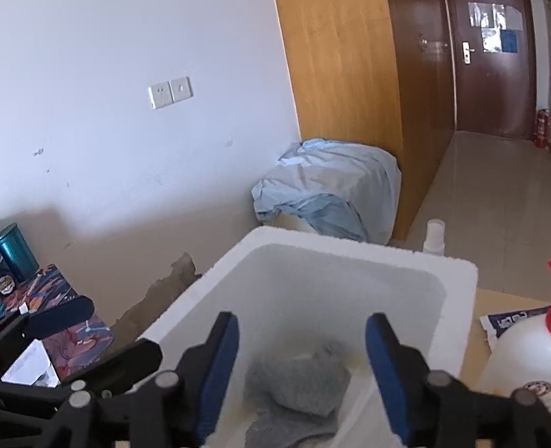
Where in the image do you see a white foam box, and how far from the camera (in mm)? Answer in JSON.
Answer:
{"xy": [348, 253], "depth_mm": 206}

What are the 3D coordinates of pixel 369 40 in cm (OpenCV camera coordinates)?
(41.3, -85.6, 121.0)

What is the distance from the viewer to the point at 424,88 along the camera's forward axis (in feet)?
5.495

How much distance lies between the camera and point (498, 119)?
283.9cm

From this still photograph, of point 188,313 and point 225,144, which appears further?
point 225,144

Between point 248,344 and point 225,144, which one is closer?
point 248,344

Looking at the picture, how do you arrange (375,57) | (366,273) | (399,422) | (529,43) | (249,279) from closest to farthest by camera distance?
(399,422), (366,273), (249,279), (375,57), (529,43)

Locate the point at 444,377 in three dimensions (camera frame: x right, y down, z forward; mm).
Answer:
(47, 43, 70)

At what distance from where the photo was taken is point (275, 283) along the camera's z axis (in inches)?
9.72

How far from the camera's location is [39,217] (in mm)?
737

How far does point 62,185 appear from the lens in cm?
78.7

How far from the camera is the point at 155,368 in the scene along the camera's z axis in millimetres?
133

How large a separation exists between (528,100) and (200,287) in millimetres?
3990

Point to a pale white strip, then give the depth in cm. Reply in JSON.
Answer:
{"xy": [342, 432], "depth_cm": 20.0}

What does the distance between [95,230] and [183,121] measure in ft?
1.697

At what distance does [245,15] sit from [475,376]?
1.543 metres

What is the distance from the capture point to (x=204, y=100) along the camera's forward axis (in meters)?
1.169

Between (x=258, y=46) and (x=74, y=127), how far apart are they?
940 millimetres

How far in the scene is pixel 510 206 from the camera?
66.78 inches
